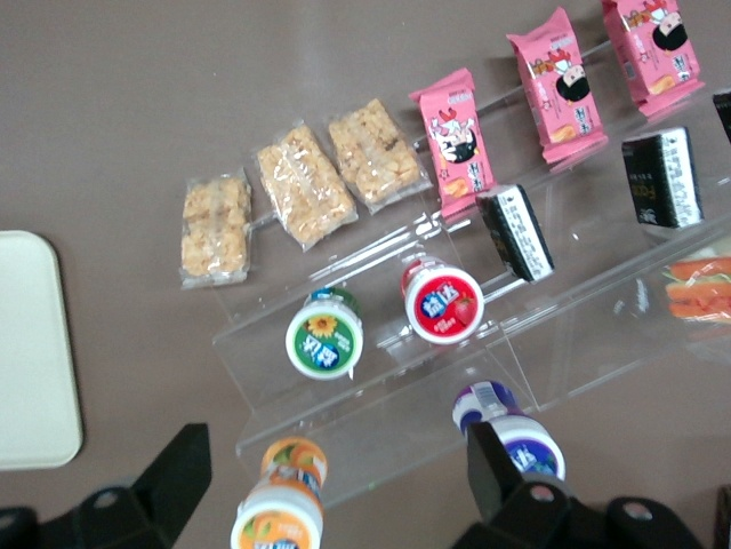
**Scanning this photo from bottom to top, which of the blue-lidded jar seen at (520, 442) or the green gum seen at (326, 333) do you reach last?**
the green gum

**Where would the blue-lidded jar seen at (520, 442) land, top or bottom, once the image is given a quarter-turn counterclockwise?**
top

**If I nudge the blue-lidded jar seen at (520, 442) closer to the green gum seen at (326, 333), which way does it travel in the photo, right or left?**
left

